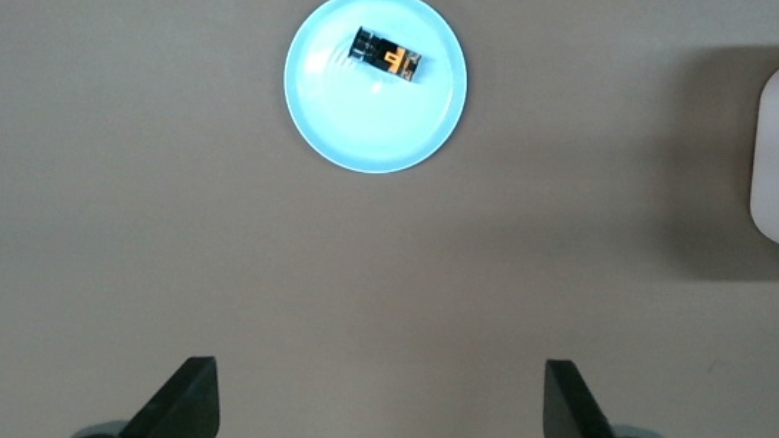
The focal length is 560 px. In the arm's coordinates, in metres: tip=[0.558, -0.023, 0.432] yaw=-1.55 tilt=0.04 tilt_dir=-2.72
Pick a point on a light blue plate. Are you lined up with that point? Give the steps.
Light blue plate: at (374, 120)
Where the gripper would land: (400, 189)
Offset right in the image ≈ -0.025 m
Offset up in the image ≈ 0.074 m
Image right, in the arm's axes = (cos(yaw), sin(yaw)) = (cos(-1.55), sin(-1.55)) = (0.021, -1.000)
Image up, in the arm's axes = (-sin(yaw), cos(yaw)) = (1.000, 0.021)
Move = offset right × image right + offset up × image up = -0.025 × (0.021, -1.000) + 0.074 × (1.000, 0.021) = (0.073, 0.027) m
Target = tip + move = (0.558, -0.023) + (0.073, 0.027) = (0.631, 0.004) m
Distance to move = √(0.073² + 0.027²) = 0.078 m
Lined up (within 0.02 m)? 0.078 ≥ 0.02, so no
